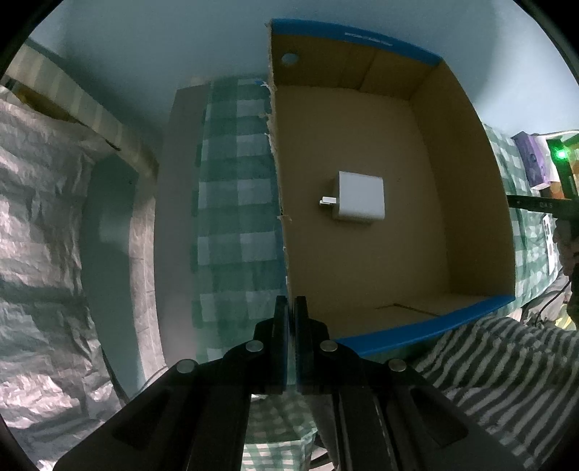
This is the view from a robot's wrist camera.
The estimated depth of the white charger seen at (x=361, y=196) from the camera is 21.1 centimeters.
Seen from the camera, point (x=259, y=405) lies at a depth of 67.5 centimeters.
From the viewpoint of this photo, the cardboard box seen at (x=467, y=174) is 19.0 centimeters away.
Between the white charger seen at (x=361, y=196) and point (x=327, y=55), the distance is 18.2 centimeters.
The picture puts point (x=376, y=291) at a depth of 22.7 centimeters.
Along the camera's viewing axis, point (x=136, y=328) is 45.3 centimeters out.
